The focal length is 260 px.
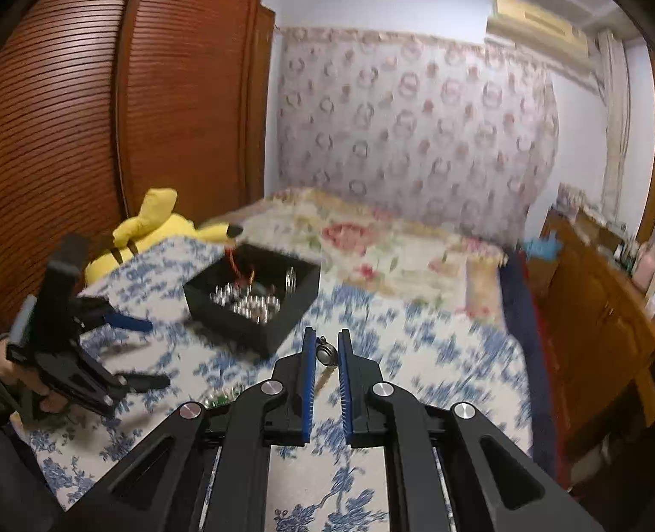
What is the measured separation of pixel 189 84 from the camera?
79.8cm

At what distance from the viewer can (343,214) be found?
4.616 ft

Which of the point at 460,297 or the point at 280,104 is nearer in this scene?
the point at 460,297

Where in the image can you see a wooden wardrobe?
(72, 112)

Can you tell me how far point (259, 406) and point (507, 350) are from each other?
0.363 m

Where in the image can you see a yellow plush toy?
(153, 223)

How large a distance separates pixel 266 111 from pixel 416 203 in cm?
151.0

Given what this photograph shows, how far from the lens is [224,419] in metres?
0.068

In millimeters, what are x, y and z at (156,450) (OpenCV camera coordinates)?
(-47, 50, 47)

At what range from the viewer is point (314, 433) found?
0.206m

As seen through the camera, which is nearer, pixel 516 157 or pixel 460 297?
pixel 460 297

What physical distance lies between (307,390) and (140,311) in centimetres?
35.1

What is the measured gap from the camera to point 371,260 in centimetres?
102.9

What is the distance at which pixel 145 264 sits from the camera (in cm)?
40.9

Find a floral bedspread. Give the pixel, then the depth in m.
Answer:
[371, 240], 1.180 m

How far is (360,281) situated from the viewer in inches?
35.11

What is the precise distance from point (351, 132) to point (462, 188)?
977 mm

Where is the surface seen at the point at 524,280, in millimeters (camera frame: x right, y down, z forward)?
(913, 62, 970)

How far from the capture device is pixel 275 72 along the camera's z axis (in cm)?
183.1

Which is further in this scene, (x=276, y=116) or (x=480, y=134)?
(x=276, y=116)
